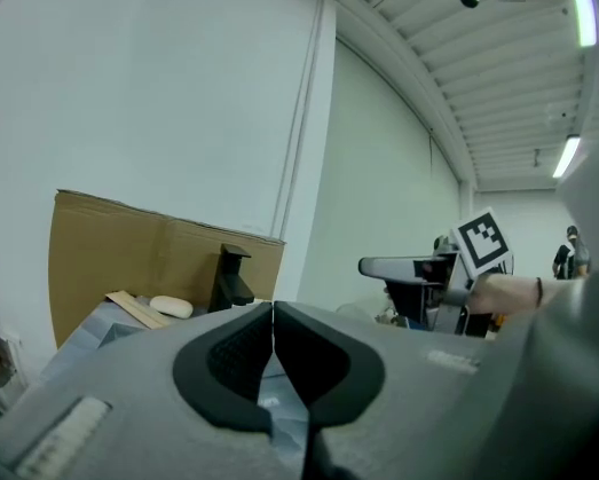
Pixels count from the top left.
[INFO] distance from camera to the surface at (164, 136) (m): 0.305
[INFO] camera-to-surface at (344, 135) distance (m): 0.882
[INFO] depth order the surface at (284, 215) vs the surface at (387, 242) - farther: surface at (387, 242)
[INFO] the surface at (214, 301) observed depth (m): 0.330
